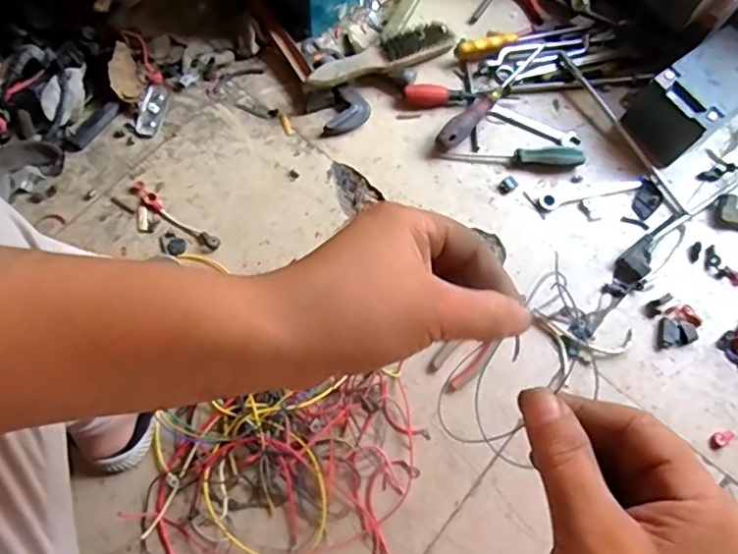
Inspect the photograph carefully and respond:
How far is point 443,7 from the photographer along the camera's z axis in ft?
2.90

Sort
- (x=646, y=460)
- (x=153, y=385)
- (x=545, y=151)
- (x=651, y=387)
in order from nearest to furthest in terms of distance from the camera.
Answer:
(x=646, y=460) → (x=153, y=385) → (x=651, y=387) → (x=545, y=151)

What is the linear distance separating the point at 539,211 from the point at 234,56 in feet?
1.59

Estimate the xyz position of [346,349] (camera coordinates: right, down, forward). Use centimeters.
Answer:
(-0.9, 2.8, 22.9)

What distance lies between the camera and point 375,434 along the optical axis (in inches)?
27.16

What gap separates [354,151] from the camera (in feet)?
2.67

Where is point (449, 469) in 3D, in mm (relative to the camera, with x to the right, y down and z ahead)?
(94, 222, 678)

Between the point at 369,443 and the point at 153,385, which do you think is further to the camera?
the point at 369,443

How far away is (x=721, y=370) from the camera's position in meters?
0.73

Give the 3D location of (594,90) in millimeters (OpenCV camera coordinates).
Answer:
(329, -272, 855)

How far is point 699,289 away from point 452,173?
1.172 feet

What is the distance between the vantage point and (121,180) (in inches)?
30.55

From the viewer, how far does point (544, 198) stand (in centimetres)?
79.2

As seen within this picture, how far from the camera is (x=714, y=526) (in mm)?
187

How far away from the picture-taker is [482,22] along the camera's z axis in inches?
35.26

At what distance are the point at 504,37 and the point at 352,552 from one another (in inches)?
28.09

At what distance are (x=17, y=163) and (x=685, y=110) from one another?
2.833ft

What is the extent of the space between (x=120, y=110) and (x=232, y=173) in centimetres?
17.8

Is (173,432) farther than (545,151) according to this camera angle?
No

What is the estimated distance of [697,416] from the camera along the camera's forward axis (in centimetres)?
71.9

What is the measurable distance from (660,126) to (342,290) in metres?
0.72

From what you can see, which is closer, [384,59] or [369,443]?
[369,443]

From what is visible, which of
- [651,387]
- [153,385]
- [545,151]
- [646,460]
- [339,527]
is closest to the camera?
[646,460]
